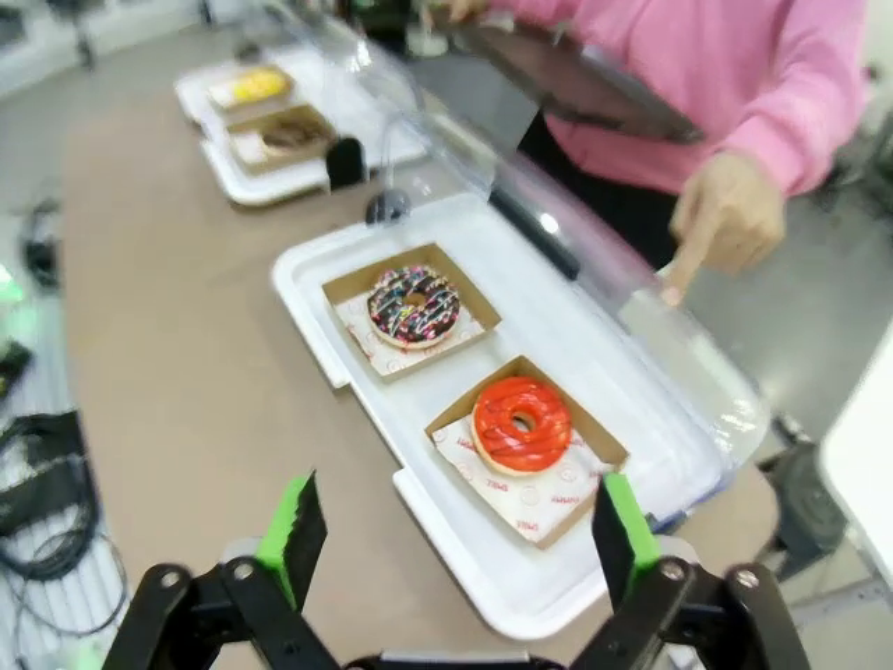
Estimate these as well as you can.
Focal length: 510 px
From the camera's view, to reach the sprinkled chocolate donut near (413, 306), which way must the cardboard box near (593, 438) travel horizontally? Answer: Left.
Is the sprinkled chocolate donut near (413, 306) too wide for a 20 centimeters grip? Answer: Nope.
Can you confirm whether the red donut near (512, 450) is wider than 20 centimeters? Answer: Nope.
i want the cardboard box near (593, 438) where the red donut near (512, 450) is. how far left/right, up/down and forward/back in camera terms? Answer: Left: 8.2 centimeters, down: 0.1 centimeters, back: 3.6 centimeters.
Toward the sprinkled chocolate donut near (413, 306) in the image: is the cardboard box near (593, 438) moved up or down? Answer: Up.
